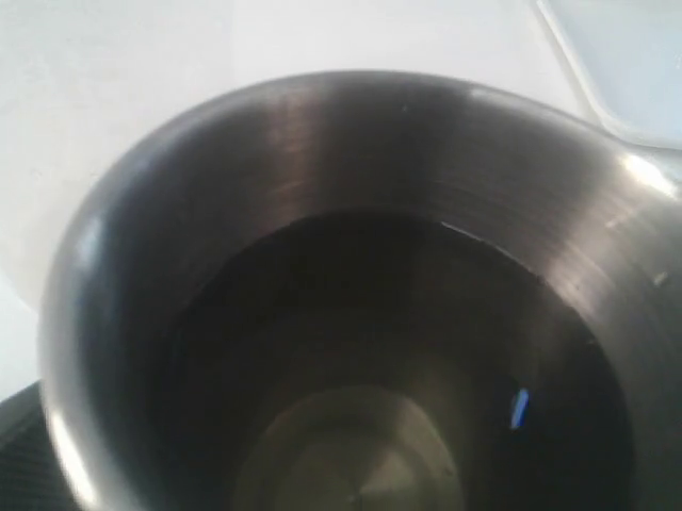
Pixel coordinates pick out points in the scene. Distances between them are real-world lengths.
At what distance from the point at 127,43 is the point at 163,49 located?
2.3cm

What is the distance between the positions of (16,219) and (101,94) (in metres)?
0.101

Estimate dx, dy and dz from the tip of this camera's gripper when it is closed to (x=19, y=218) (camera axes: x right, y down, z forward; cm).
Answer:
(-13.2, -3.7, 9.7)

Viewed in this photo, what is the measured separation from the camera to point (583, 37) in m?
0.413

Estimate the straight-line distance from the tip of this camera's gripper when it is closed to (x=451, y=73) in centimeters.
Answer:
28.0

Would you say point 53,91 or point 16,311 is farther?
point 53,91

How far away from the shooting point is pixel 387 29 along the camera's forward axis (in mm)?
392

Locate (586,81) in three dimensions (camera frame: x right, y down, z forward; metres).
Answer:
(0.162, -0.099, 0.348)

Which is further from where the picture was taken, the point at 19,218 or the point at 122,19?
the point at 122,19

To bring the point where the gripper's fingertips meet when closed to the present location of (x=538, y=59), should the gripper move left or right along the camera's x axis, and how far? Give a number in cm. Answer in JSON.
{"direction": "right", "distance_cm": 14.2}

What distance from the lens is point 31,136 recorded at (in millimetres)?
256

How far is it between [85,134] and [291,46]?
0.503 ft

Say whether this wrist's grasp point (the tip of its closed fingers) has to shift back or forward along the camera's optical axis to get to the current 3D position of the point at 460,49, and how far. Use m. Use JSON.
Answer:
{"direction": "forward", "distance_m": 0.260}

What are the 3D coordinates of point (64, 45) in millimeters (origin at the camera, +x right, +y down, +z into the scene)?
(-167, -114, 323)

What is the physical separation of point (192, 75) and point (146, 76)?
0.084ft

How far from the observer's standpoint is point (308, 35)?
0.369 m

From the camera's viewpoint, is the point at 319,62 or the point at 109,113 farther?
the point at 319,62

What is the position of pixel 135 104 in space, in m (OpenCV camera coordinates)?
(-0.110, -0.069, 0.285)

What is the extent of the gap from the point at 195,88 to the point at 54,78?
0.249ft

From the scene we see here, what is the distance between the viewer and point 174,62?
32.3 cm

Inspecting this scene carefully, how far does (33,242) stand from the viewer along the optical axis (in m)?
0.208

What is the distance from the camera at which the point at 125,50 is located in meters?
0.326

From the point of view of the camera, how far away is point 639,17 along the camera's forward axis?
46.3 centimetres

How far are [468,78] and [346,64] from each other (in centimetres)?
8.1

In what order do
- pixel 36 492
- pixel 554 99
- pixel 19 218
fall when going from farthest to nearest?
pixel 554 99, pixel 19 218, pixel 36 492

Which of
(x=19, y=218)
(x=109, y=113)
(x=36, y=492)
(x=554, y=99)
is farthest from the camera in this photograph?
(x=554, y=99)

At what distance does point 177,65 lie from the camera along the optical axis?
32.1 cm
